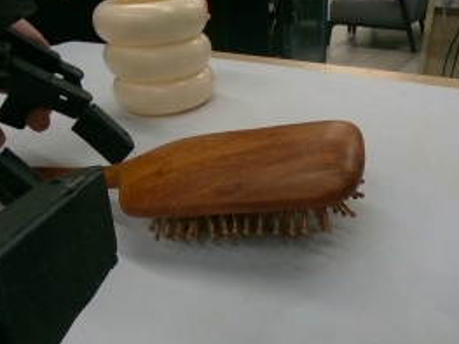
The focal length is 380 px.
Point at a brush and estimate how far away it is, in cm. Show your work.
Pixel: (243, 172)
Edge pixels: (119, 199), (363, 172)
Size in pixels = √((363 - 119)² + (199 - 172)²) = 245 px
True size ≈ 12.3 cm
Depth = focal length × true size / size in pixels = 380 × 12.3 / 245 = 19.1 cm
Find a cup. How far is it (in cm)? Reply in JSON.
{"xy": [157, 55], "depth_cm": 33.5}
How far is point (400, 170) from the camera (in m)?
0.26
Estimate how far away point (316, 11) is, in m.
2.06
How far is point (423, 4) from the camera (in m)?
3.00
